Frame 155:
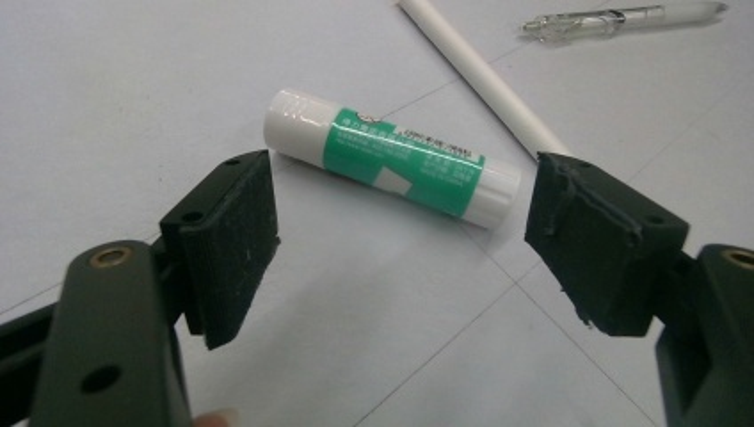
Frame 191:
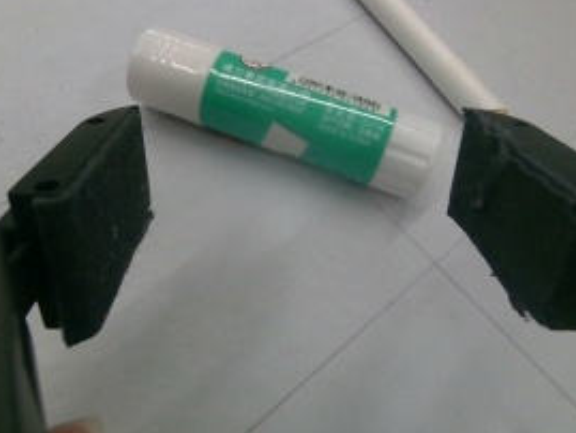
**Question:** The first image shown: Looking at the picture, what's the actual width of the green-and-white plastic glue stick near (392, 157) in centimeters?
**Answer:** Roughly 2.4 cm

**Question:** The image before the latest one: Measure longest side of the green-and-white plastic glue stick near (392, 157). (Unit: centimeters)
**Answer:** Roughly 9.6 cm

